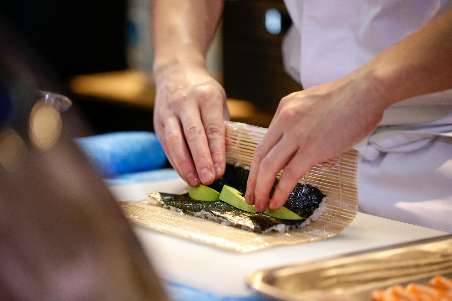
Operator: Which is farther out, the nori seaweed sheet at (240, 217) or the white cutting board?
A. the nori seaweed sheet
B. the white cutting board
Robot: A. the nori seaweed sheet
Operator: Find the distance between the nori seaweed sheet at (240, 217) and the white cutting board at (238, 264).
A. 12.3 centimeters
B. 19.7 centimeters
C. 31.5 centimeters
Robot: A. 12.3 centimeters
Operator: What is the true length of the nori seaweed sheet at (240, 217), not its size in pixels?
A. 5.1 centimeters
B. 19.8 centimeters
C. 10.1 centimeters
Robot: B. 19.8 centimeters
